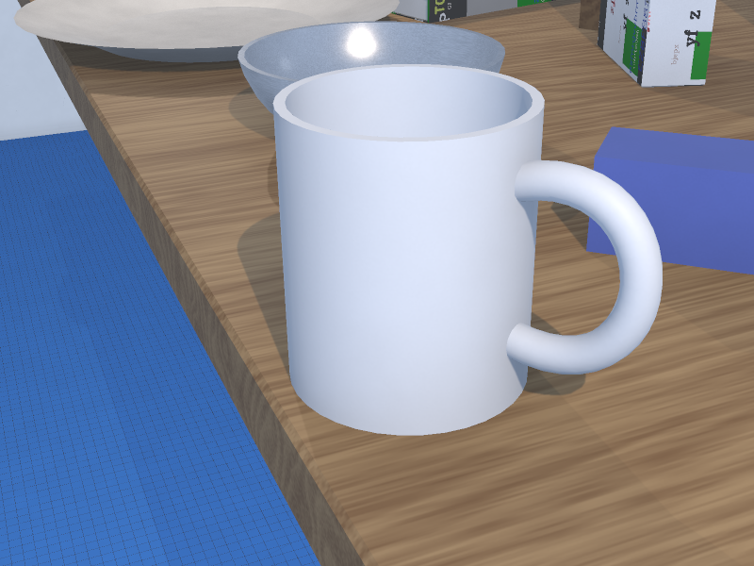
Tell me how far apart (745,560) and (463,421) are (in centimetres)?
7.7

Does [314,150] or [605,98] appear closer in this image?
[314,150]

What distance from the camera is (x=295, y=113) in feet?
0.88

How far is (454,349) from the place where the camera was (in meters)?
0.25

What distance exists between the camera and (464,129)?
288 mm

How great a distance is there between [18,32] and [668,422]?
3355 mm

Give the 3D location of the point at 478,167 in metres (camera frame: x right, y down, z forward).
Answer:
(0.023, -0.027, 0.233)

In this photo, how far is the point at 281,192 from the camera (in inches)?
10.14

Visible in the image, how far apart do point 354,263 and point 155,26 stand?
49.4 cm

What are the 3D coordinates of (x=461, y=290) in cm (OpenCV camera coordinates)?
(2.1, 0.2, 24.5)

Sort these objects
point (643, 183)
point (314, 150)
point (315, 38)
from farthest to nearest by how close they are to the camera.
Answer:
point (315, 38), point (643, 183), point (314, 150)

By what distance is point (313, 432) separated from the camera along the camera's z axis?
0.26 m

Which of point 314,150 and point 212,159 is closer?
point 314,150

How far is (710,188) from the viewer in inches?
13.22

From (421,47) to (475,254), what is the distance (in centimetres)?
29.7

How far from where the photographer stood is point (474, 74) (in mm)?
279

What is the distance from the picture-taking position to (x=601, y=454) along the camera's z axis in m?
0.25
